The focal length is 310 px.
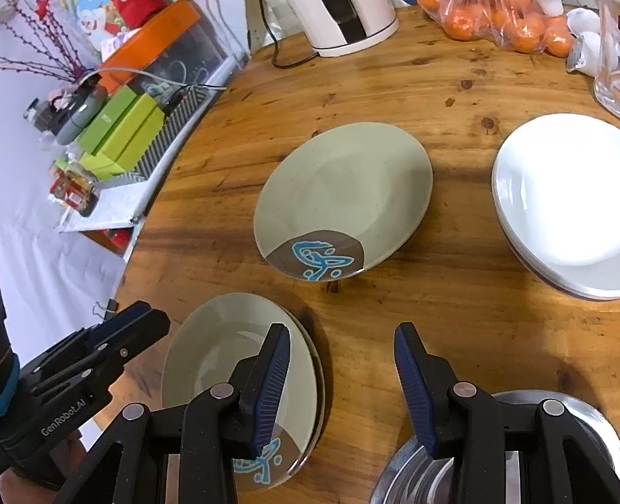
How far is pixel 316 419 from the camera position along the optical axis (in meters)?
0.162

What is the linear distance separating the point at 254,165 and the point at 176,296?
0.168m

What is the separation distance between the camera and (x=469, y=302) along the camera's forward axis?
0.166 meters

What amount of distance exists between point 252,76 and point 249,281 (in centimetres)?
41.4

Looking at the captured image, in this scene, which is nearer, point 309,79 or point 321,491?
point 321,491

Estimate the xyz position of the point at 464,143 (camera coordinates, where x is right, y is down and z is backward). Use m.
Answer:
(0.125, -0.090, -0.216)

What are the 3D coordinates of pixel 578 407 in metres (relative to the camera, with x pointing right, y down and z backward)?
(0.127, 0.076, -0.089)

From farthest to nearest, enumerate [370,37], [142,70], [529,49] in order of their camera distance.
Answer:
[142,70] > [370,37] > [529,49]

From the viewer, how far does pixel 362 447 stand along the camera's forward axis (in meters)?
0.158

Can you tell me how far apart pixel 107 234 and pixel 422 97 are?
3.535ft

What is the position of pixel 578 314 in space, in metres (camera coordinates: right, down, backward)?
(0.157, 0.038, -0.125)

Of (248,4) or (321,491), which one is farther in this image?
(248,4)

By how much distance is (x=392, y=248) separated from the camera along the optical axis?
0.185 metres

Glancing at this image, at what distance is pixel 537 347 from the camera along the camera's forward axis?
0.133 meters

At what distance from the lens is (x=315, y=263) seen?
21.1 centimetres

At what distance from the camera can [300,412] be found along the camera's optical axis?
0.163 m

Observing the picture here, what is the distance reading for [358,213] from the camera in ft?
0.734

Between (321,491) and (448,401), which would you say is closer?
(448,401)

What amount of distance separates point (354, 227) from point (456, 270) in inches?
3.10

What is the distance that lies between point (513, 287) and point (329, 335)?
124 millimetres

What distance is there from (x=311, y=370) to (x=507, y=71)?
1.087 ft

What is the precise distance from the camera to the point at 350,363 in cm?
18.7

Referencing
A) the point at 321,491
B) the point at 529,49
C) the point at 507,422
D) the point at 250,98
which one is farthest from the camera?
the point at 250,98
